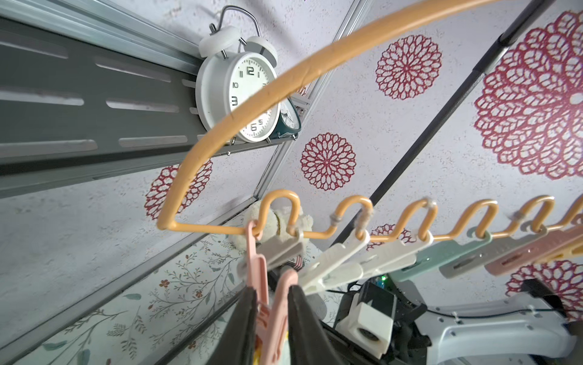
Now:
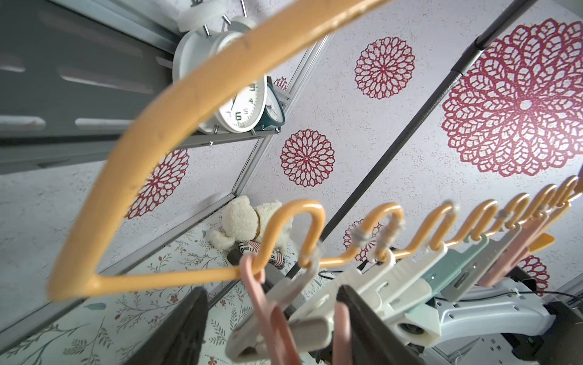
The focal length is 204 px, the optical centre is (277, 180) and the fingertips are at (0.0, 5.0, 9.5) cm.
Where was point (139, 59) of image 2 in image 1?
[168, 84]
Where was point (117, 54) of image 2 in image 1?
[150, 82]
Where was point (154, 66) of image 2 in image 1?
[180, 88]
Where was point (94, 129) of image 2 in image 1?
[132, 145]
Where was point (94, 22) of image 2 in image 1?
[132, 57]
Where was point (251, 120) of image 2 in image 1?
[266, 129]
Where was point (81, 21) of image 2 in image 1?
[123, 59]
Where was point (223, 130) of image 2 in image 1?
[240, 141]
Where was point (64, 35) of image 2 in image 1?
[111, 72]
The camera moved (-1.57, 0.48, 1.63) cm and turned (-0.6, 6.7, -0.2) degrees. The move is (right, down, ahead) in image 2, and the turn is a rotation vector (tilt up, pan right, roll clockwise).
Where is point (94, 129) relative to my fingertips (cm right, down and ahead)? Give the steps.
Same point in image 1: (132, 145)
Lens distortion: small, but non-square pixels can throw off triangulation
Depth by eye ≈ 16.3 cm
Right of the camera ≈ -14.6 cm
Down from the camera ≈ -3.9 cm
From the fingertips = (right, down, depth) − fingertips = (-14.6, -3.9, 16.3) − (0.0, 5.0, 9.5) = (-14.6, -8.9, 6.8) cm
Would closing now pinch that exact spot? no
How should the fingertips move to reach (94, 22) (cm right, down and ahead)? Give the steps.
Same point in image 1: (132, 57)
Lens distortion: small
Corrected for the turn = (132, 57) rotated by (0.6, -6.7, 0.2) degrees = (92, 41)
Parallax in y = 41 − 22 = 19 px
Pixels from centre = 41 − 180 = -139 px
Depth = (focal length × move down − pixels from centre × move ahead) / parallax = (204 × 0.48 − (-139) × 1.63) / 19 = (97.92 − (-226.57)) / 19 = 324.49 / 19 = 17.1 cm
Right of the camera ≈ -15.4 cm
Down from the camera ≈ -12.5 cm
From the fingertips = (right, down, depth) − fingertips = (-15.4, -12.5, 17.1) − (0.0, 5.0, 9.5) = (-15.4, -17.5, 7.6) cm
Would closing now pinch that exact spot? no
